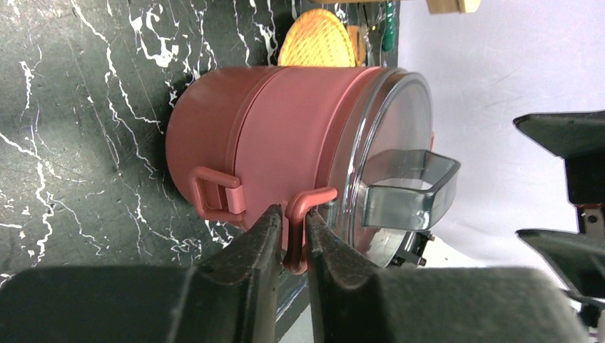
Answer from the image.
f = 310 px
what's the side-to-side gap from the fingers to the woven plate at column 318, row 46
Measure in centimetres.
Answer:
3.0 cm right
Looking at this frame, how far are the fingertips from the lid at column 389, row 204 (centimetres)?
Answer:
6.2 cm
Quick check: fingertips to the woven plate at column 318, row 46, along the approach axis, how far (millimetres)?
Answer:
296 mm
